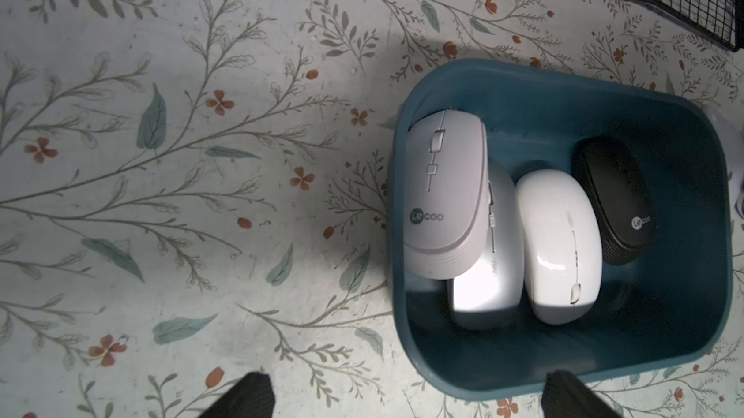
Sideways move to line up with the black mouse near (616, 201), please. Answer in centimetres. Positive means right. 16.3
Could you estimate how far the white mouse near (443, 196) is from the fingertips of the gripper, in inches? 3.8
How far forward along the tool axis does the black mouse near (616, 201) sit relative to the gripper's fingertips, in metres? 0.144
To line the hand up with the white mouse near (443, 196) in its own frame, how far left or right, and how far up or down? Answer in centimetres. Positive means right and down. (2.3, -2.3)
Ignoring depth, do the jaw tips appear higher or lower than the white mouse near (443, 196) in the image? lower
